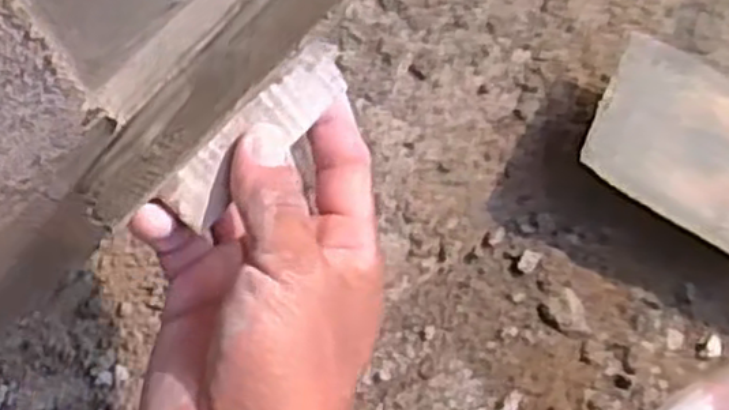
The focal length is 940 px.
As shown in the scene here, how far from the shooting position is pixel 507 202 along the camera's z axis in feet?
1.726

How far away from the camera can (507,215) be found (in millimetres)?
526

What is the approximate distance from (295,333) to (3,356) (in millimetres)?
222

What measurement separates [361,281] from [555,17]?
0.858ft

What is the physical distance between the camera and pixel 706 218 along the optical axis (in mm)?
493

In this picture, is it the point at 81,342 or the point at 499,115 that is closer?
the point at 81,342

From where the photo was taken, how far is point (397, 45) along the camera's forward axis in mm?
504

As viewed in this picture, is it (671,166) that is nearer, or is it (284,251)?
(284,251)

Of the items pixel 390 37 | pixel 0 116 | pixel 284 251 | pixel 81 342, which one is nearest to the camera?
pixel 0 116

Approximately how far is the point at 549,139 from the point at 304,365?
28.2 centimetres

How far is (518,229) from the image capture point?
0.527 meters

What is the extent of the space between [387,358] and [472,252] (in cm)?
7.3

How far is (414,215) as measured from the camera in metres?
0.513

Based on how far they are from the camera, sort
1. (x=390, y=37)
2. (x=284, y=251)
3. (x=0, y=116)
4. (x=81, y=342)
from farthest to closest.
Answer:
(x=390, y=37)
(x=81, y=342)
(x=284, y=251)
(x=0, y=116)

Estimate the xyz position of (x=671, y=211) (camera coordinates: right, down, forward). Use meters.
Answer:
(0.152, 0.003, 0.493)

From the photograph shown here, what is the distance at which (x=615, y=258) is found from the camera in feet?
1.756

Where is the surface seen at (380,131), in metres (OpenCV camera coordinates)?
(0.008, -0.039, 0.503)

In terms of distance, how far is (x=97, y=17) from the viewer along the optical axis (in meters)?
0.276

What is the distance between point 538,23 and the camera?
0.522m

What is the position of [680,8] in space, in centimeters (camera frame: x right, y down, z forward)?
(17.4, -10.9, 53.8)

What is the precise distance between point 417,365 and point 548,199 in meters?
0.115

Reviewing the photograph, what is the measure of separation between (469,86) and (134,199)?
0.871 feet
